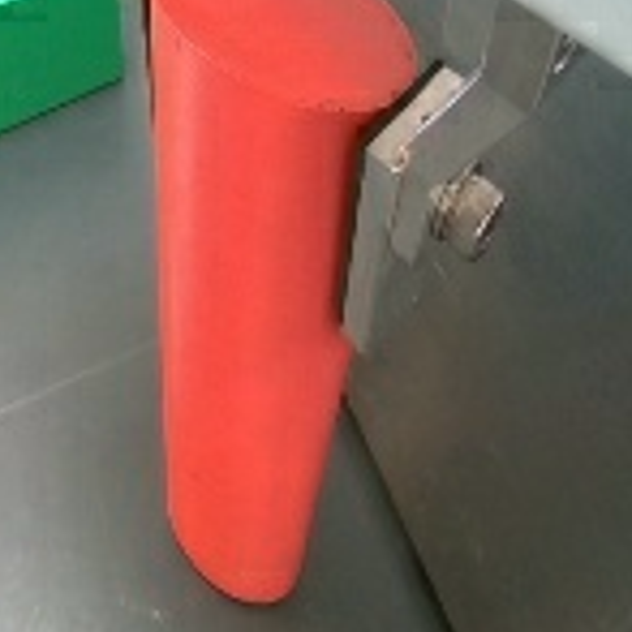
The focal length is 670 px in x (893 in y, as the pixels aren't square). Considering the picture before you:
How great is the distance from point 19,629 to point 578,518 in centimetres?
17.7

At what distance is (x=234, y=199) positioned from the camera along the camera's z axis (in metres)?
0.130

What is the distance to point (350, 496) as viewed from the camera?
0.251 meters

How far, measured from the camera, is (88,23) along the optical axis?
0.980 feet

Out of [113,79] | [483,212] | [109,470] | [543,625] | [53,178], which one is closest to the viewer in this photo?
[483,212]

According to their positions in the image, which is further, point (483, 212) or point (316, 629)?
point (316, 629)

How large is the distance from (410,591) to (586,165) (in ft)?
0.399

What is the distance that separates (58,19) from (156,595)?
0.192m

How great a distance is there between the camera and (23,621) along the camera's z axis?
0.675 ft

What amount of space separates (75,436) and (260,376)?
11.4 centimetres

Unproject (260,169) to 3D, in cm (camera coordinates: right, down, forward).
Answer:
(-1.1, -2.0, 12.4)

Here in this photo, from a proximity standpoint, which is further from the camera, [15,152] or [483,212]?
[15,152]

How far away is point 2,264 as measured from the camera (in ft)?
0.872

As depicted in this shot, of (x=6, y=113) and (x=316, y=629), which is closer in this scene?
(x=316, y=629)

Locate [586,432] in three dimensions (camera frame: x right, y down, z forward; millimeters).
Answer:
(82, 27, 214)

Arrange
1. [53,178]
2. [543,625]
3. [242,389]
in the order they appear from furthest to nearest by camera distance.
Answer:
[53,178] > [543,625] > [242,389]

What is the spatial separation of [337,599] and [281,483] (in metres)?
0.066

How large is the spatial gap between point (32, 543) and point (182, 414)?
83mm

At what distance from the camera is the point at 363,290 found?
0.437ft

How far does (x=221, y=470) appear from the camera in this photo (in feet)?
0.583

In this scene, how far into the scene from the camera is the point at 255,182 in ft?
0.414

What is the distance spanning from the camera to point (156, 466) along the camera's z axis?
0.240 meters

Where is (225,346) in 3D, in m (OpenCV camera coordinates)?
(-0.021, 0.005, 0.152)
